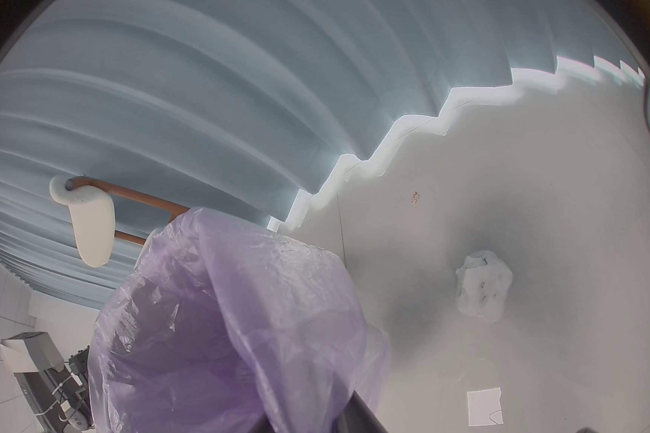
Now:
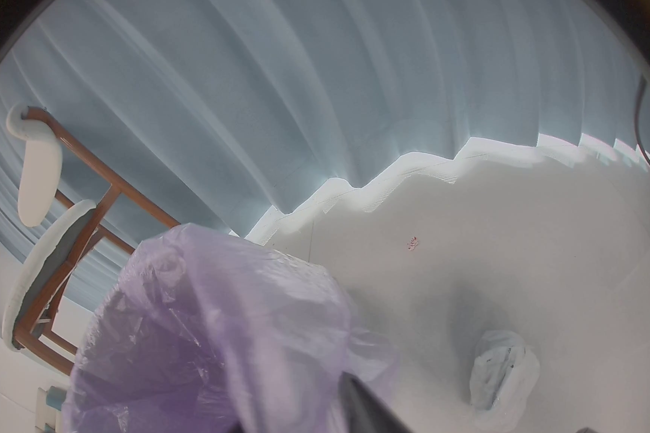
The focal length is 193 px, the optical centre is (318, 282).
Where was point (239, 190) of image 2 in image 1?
[270, 185]
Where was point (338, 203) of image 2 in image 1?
[353, 174]
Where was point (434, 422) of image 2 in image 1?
[443, 320]
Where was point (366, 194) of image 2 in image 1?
[373, 162]
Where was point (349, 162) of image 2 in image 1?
[352, 141]
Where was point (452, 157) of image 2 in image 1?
[436, 114]
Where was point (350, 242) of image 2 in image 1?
[369, 206]
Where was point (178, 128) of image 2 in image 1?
[207, 152]
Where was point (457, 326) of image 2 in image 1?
[452, 252]
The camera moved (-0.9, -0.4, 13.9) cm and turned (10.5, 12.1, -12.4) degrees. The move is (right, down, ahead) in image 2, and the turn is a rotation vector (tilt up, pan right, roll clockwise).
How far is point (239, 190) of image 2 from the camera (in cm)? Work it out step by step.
Match in image 1: (270, 185)
Lens distortion: too large to triangulate
Depth by eye: about 50.3 cm
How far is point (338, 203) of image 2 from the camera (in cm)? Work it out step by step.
Match in image 1: (353, 174)
Lens distortion: too large to triangulate
Depth by eye: about 49.5 cm
